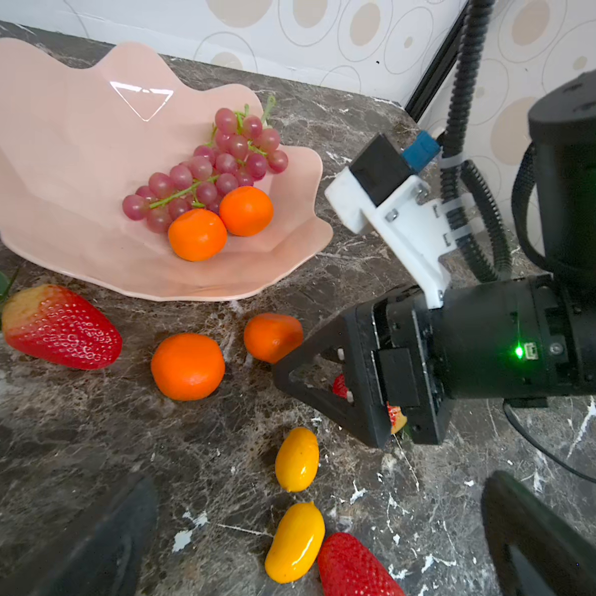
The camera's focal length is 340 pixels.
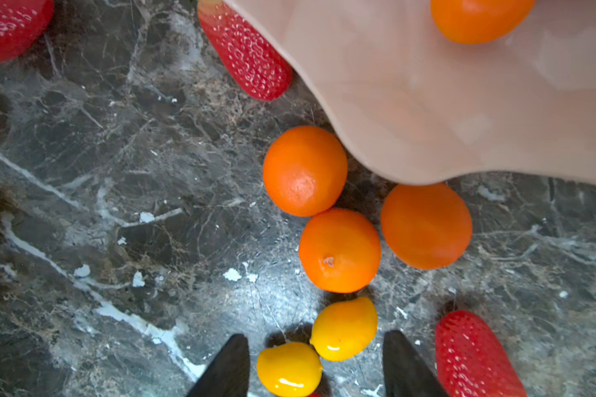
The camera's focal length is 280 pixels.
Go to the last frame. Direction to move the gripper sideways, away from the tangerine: left.
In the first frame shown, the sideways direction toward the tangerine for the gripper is left.
